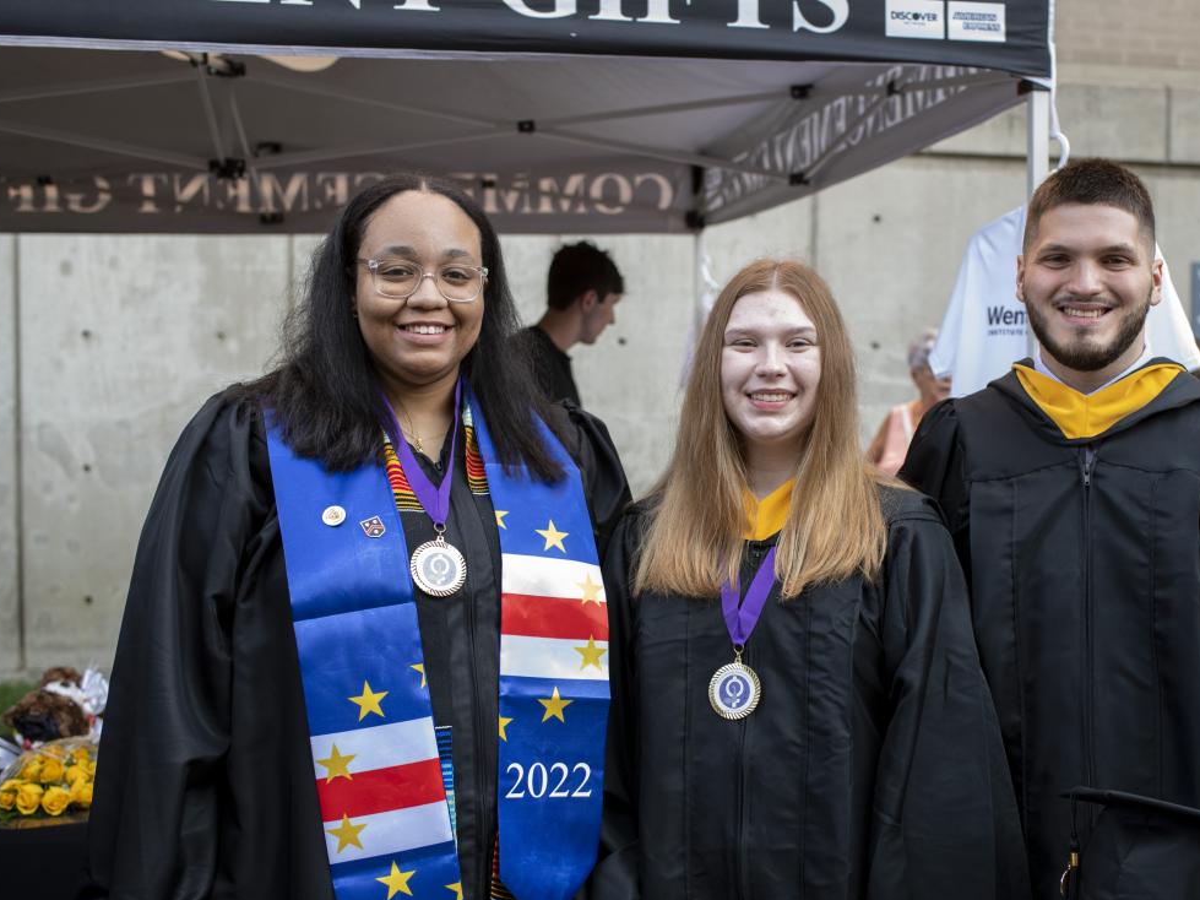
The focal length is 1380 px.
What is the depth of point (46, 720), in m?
3.90
